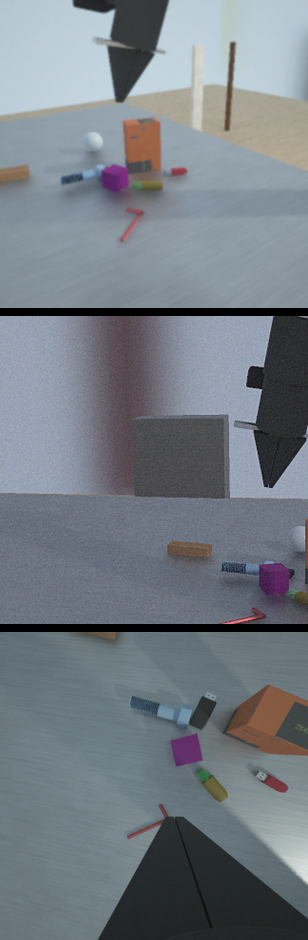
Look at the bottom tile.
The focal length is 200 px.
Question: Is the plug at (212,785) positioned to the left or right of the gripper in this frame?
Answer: right

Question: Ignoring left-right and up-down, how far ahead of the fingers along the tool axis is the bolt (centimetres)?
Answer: 15.2 centimetres

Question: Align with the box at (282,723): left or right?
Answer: right

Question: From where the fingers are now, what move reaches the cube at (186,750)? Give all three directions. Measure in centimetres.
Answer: right by 3.1 centimetres, up by 1.1 centimetres and forward by 12.4 centimetres

